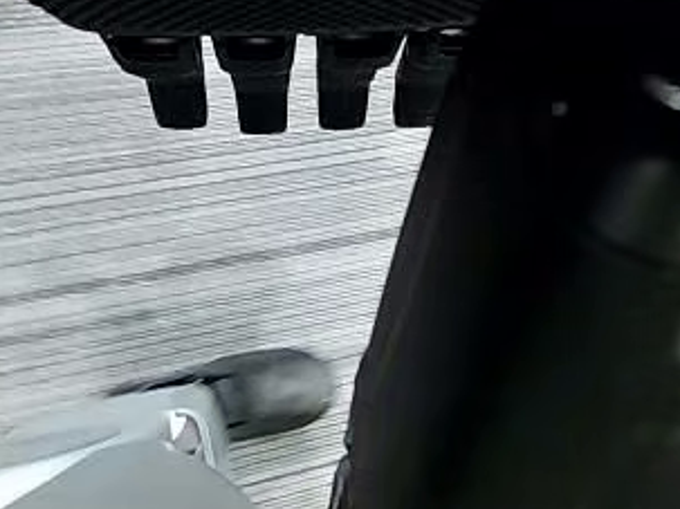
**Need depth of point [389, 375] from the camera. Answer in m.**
0.062 metres.

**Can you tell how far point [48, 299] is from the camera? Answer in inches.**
21.6 inches.

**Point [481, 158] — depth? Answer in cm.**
Close to 5.2 centimetres.

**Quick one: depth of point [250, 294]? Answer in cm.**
Close to 59.2 centimetres.

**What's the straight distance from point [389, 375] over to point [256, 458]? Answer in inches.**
I get 21.2 inches.

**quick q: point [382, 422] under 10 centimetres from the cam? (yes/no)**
yes

